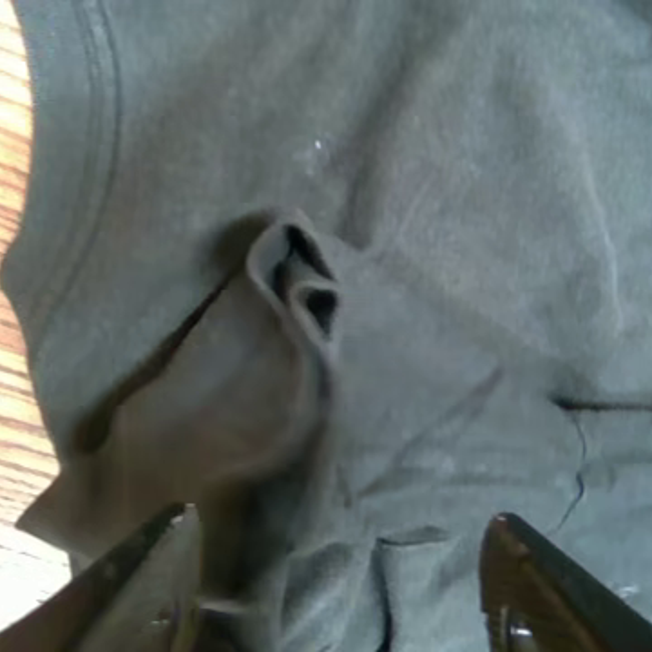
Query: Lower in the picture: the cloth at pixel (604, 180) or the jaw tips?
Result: In the picture, the jaw tips appear lower than the cloth at pixel (604, 180).
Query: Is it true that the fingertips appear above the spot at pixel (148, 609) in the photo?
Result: Yes.
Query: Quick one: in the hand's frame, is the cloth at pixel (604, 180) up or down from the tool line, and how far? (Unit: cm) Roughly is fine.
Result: Go 3 centimeters up.
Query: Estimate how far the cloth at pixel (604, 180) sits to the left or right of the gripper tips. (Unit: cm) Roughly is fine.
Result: It's 9 centimeters to the right.
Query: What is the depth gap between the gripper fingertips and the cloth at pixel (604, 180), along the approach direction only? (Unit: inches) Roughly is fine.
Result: 6 inches more.
